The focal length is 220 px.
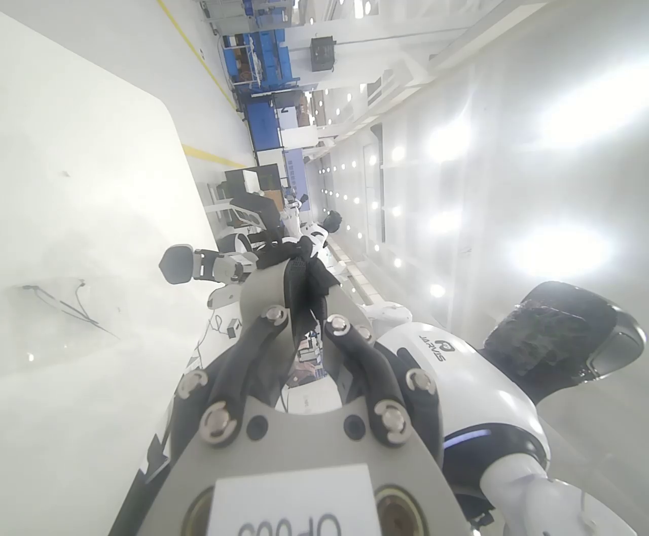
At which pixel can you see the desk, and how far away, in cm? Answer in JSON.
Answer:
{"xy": [76, 153], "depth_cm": 31.2}

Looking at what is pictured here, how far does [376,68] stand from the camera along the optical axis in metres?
4.280

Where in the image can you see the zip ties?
(66, 307)

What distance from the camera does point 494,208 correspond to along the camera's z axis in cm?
292.2

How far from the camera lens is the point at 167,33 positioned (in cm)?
228.6

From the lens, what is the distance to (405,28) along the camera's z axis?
354.2 centimetres

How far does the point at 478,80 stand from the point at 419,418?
170.80 inches

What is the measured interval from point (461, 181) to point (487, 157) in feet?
1.528

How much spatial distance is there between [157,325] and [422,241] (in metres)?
5.173

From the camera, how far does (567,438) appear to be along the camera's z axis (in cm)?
272.8

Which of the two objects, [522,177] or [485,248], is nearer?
[522,177]

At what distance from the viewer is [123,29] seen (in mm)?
1557

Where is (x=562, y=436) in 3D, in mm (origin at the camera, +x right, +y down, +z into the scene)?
(3071, 2092, 2777)

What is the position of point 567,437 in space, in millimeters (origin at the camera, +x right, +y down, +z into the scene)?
(3080, 2062, 2729)

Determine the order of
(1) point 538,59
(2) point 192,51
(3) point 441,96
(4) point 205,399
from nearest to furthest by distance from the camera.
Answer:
(4) point 205,399
(1) point 538,59
(2) point 192,51
(3) point 441,96

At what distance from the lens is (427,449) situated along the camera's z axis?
0.062m

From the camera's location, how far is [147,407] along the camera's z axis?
14.19 inches

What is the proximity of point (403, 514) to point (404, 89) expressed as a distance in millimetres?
5267

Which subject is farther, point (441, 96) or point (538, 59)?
point (441, 96)
